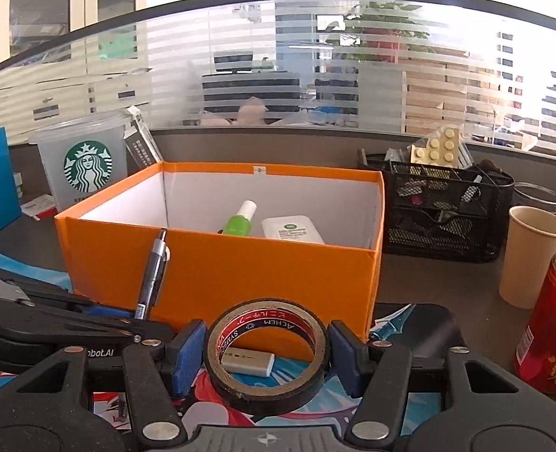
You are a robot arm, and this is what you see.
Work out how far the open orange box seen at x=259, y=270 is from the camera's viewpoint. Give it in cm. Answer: It's roughly 23.8 centimeters from the lens.
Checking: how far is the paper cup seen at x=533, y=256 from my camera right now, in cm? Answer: The paper cup seen at x=533, y=256 sits about 28.5 centimeters away.
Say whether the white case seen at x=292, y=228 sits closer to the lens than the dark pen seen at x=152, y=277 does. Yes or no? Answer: no
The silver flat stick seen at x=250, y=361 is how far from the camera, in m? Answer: Approximately 0.254 meters.
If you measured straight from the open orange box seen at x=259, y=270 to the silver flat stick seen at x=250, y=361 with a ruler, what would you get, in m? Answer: Approximately 0.075 meters.
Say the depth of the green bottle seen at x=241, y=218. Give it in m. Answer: Looks like 0.366 meters.
